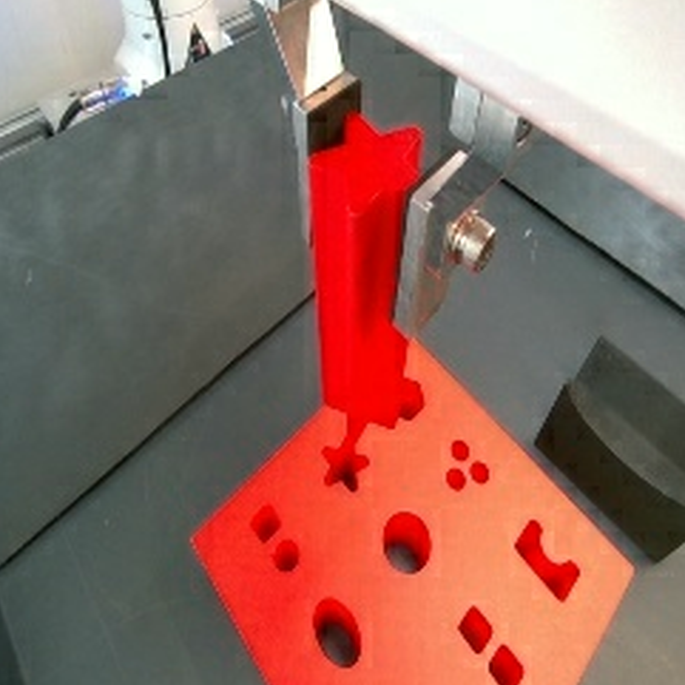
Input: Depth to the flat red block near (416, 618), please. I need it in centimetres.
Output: Its depth is about 29.9 centimeters.
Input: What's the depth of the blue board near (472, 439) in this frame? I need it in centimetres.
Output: The camera can't see the blue board from here.
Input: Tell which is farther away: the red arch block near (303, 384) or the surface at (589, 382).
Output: I can't tell, because I don't see any red arch block.
